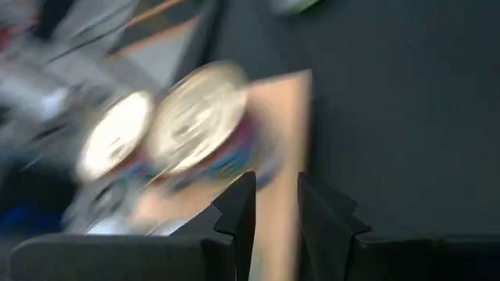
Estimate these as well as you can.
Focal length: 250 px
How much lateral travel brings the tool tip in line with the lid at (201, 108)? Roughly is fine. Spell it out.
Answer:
forty-seven millimetres left
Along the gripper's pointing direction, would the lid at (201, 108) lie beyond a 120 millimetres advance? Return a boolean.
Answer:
false
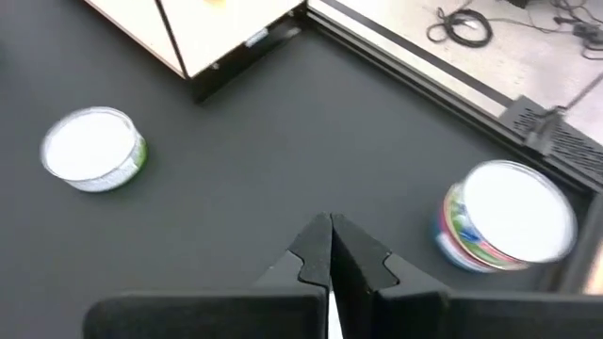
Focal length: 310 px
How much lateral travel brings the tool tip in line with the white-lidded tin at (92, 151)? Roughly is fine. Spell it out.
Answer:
two hundred sixteen millimetres left
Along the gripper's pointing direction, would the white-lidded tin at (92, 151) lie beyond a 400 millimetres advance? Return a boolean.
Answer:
false
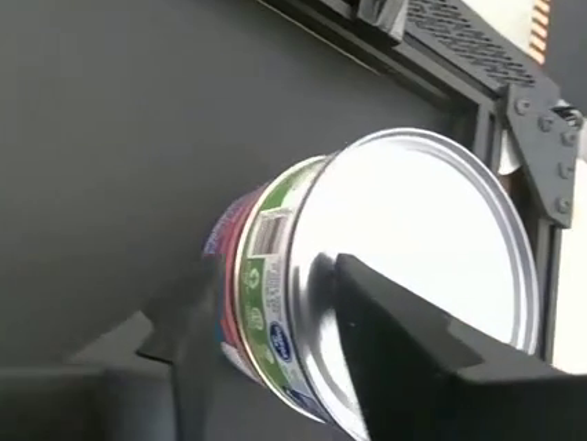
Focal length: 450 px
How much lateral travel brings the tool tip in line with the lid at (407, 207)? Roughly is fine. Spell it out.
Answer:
thirty-four millimetres right
